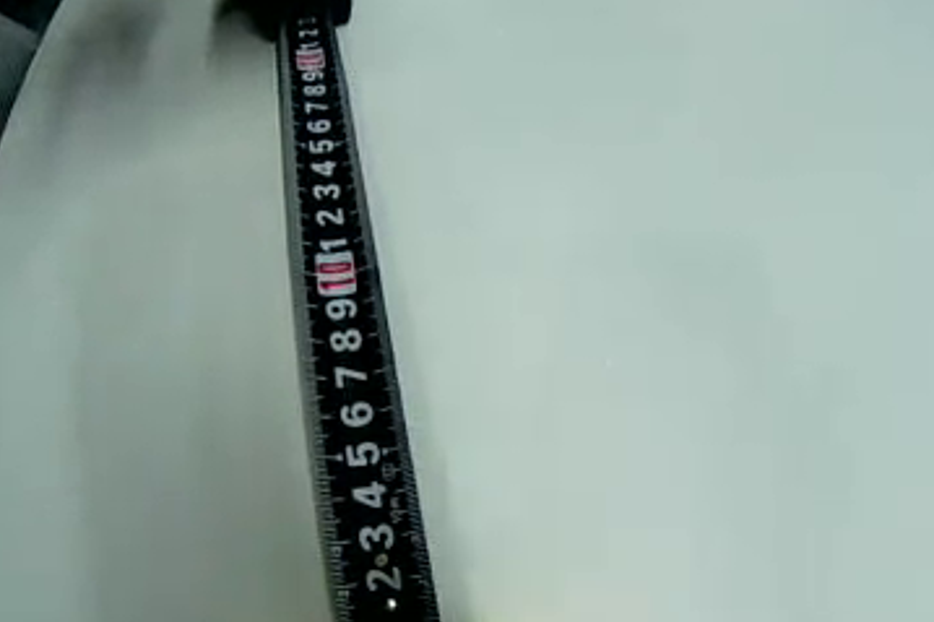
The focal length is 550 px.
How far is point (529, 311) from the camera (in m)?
0.153
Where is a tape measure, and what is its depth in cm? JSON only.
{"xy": [373, 532], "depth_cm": 11.7}
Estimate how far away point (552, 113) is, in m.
0.175
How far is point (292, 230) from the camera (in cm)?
14.9
